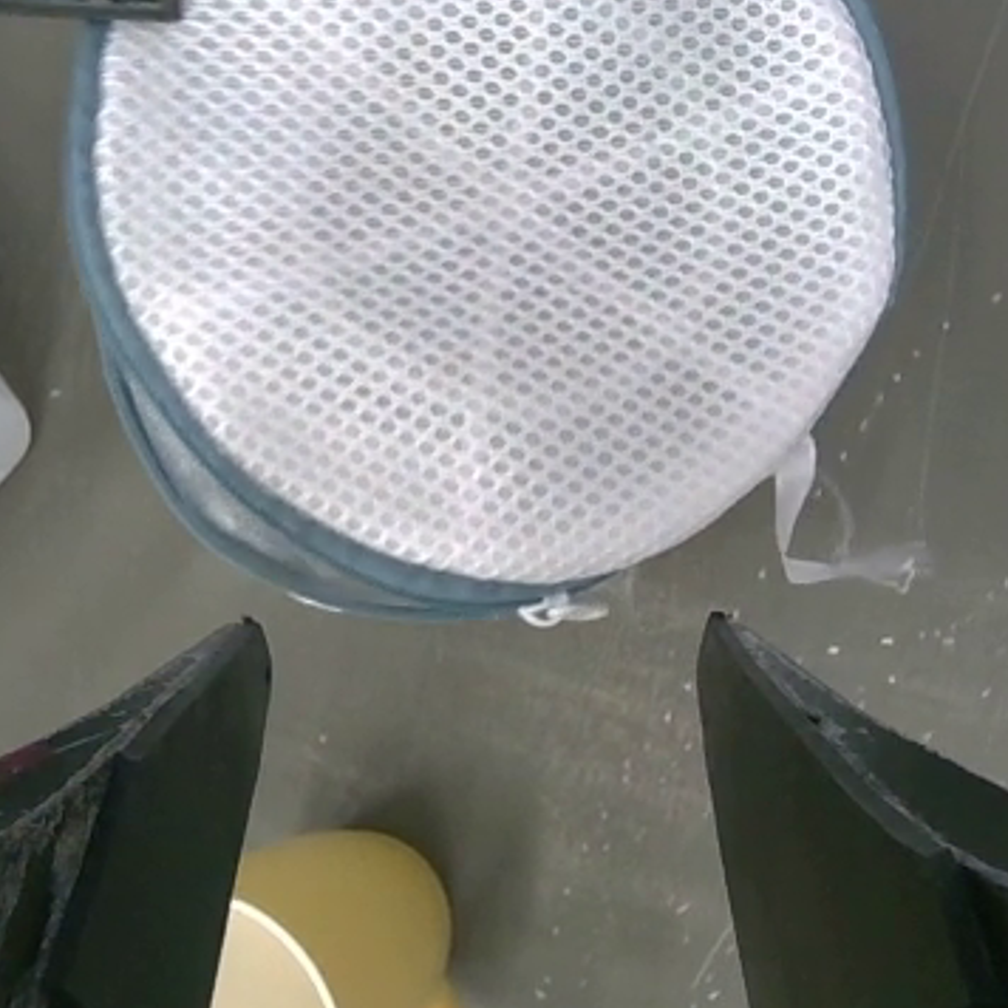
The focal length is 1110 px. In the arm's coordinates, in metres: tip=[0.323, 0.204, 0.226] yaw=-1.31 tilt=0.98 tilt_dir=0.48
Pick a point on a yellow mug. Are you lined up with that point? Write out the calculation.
Yellow mug: pixel (329, 986)
Spot straight below the gripper: (700, 604)
Error right in the image ≈ -0.079 m
Error up in the image ≈ -0.093 m
Image right, in the arm's axes = (cos(yaw), sin(yaw)) = (cos(-1.31), sin(-1.31)) = (0.258, -0.966)
Image up, in the arm's axes = (-sin(yaw), cos(yaw)) = (0.966, 0.258)
Move = error right · image right + error up · image up = -0.079 · (0.258, -0.966) + (-0.093) · (0.966, 0.258) = (-0.110, 0.052) m
Target = tip + move = (0.323, 0.204) + (-0.110, 0.052) = (0.213, 0.256) m
Distance to move = √((-0.110)² + 0.052²) = 0.122 m
Lined up (within 0.02 m)? 0.122 ≥ 0.02, so no
